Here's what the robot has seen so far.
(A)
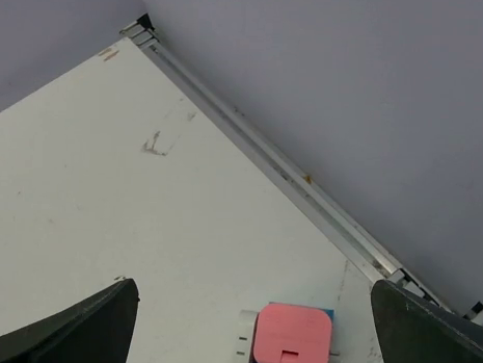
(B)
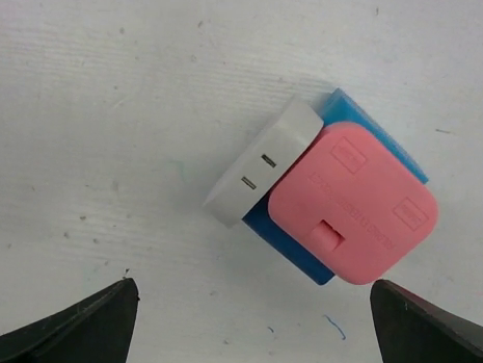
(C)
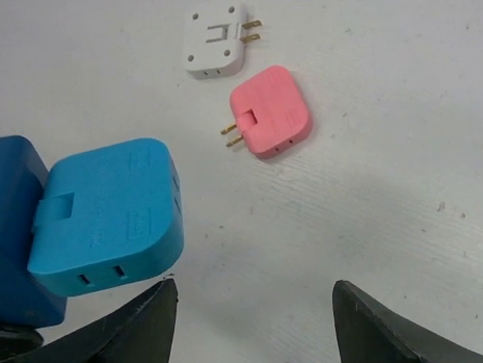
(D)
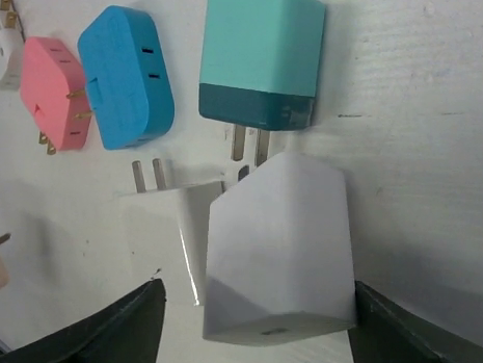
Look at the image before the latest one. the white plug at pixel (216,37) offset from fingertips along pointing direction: 27.8 cm.
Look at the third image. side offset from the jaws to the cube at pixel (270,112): 1.1 cm to the right.
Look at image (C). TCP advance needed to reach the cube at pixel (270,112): 20.3 cm.
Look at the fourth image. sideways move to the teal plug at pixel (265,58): 0.4 cm to the right.
